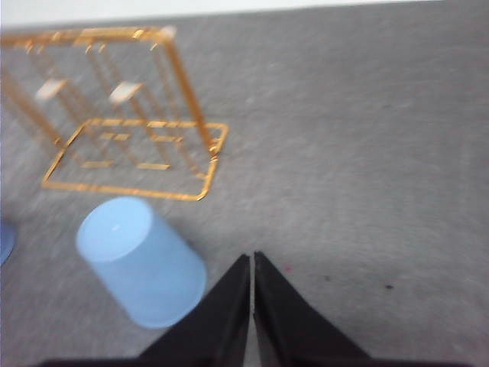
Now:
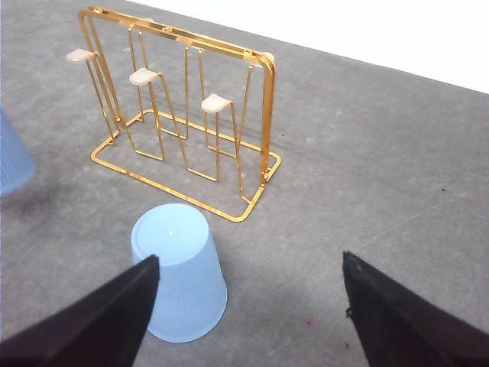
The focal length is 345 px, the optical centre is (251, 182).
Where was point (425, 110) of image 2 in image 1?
[354, 36]
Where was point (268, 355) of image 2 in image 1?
hidden
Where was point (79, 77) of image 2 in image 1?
[11, 113]
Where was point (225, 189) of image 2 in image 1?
[179, 173]
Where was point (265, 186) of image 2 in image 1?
[218, 158]
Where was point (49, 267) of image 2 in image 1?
[31, 299]
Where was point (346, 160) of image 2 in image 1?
[289, 108]
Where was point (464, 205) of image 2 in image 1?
[408, 114]
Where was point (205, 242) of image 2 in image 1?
[154, 225]
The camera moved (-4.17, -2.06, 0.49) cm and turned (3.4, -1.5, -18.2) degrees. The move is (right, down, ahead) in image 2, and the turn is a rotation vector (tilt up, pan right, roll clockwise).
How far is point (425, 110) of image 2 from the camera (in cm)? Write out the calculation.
Match in image 1: (354, 36)
Lens distortion: small
With the camera's turn undone = (354, 36) rotated by (-3.4, 1.5, 18.2) degrees = (399, 98)
Disparity in x = 399 - 425 = -26 px
Pixels from centre = 399 - 251 = 148 px
Depth = (focal length * move right - pixels from centre * move ahead) / disparity = (345 * (-4.17) - 148 * 0.49) / (-26) = (-1438.65 - 72.52) / (-26) = -1511.17 / (-26) = 58.1 cm
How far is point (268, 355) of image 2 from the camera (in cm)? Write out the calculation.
Match in image 1: hidden, so can't triangulate
Estimated depth ~ 30.3 cm
